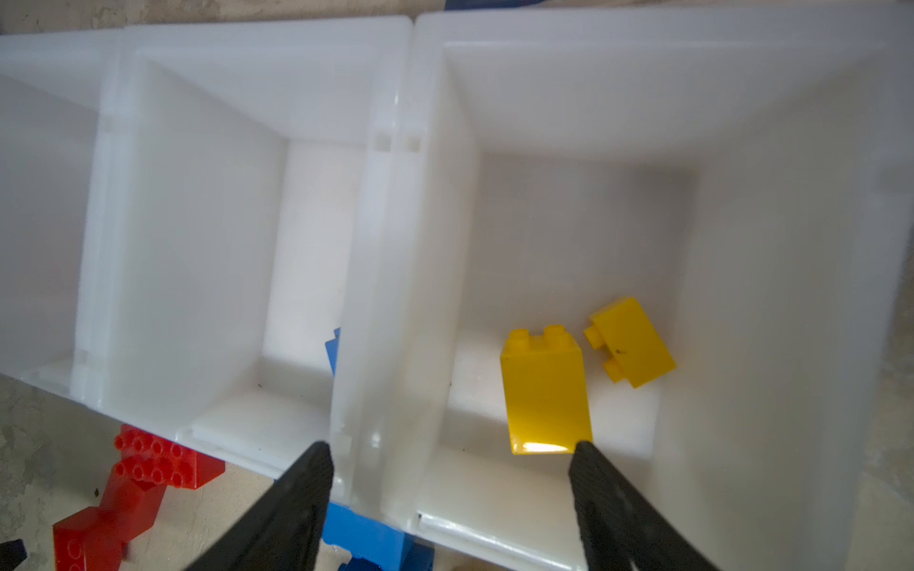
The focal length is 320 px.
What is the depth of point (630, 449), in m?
0.151
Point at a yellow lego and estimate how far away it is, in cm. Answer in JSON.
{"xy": [541, 359], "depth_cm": 12.9}
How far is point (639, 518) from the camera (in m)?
0.066
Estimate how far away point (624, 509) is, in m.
0.069
